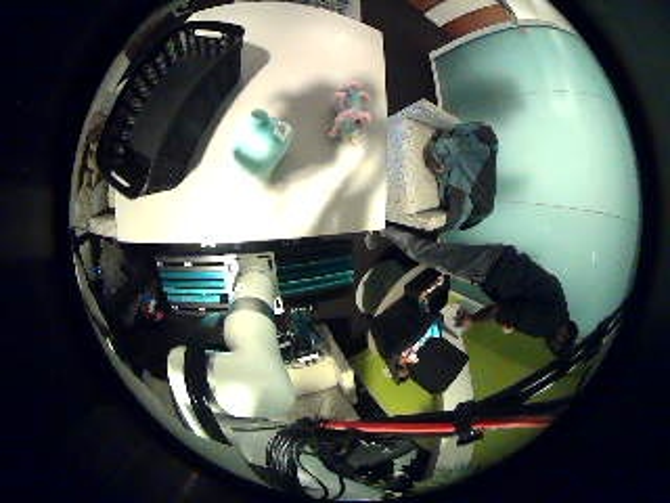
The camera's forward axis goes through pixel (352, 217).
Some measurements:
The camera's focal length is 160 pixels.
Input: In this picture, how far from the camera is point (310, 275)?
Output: roughly 42.4 cm
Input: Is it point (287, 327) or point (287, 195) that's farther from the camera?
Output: point (287, 327)
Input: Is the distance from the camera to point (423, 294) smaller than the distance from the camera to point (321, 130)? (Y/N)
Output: N
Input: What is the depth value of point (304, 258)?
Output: roughly 41.3 cm
